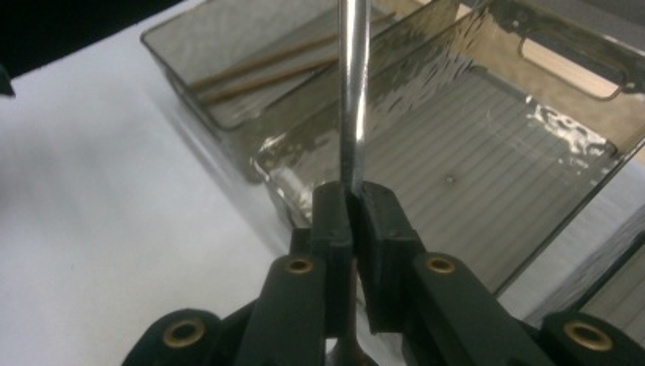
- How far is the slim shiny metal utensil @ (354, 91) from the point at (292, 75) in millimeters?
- 300 mm
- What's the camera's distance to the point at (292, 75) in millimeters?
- 367 mm
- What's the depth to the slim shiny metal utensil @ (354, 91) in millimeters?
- 84 mm
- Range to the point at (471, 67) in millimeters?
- 350 mm
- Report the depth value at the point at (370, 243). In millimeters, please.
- 79 mm
